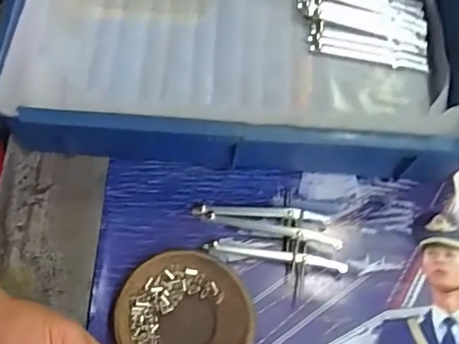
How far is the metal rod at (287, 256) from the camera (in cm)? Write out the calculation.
Opposite edges: (205, 246), (349, 268)
True size ~ 12.6 cm
Size in the image = sqrt((349 - 205)**2 + (268 - 246)**2) = 146 px
Focal length ~ 490 px
Distance = focal length * true size / size in the image = 490 * 12.6 / 146 = 42.3 cm
